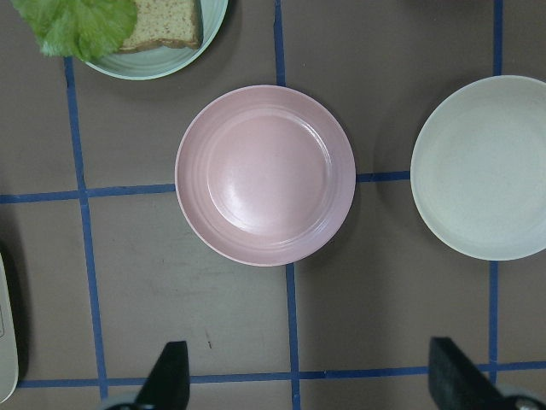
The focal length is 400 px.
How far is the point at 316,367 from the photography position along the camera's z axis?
49.1 cm

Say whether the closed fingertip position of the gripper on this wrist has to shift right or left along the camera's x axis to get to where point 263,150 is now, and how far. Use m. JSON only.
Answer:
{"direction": "left", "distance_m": 0.026}

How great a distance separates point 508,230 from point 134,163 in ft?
1.452

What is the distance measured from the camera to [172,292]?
0.487 metres

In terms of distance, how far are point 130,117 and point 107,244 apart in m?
0.156

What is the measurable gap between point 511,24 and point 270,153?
304 millimetres

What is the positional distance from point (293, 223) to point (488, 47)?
295 mm

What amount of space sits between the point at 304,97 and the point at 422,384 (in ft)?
1.233

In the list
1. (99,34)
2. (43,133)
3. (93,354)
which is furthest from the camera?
(93,354)

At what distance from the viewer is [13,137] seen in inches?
18.49

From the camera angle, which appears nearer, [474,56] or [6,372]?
[474,56]

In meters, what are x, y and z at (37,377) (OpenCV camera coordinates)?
(-0.305, 0.219, 0.504)

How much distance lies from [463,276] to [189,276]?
0.330 meters

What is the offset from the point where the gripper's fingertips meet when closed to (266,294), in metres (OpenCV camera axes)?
(-0.023, 0.050, 0.323)

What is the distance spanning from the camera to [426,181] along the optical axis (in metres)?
0.451

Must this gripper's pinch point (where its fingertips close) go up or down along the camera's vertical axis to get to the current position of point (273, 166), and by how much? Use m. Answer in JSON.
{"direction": "up", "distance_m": 0.104}

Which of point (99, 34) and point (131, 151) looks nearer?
point (99, 34)

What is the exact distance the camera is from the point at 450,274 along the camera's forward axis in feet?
1.550

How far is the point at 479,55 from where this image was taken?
0.443 meters

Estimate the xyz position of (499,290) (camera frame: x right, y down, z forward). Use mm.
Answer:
(268, 101, 473)

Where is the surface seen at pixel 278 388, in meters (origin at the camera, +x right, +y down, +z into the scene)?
(0.004, 0.227, 0.496)

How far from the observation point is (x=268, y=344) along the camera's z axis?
0.490 m

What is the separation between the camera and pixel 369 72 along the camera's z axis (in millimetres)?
450

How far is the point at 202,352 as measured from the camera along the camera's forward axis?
0.494m

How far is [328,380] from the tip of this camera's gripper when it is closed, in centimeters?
37.2

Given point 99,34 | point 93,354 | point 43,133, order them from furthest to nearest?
1. point 93,354
2. point 43,133
3. point 99,34
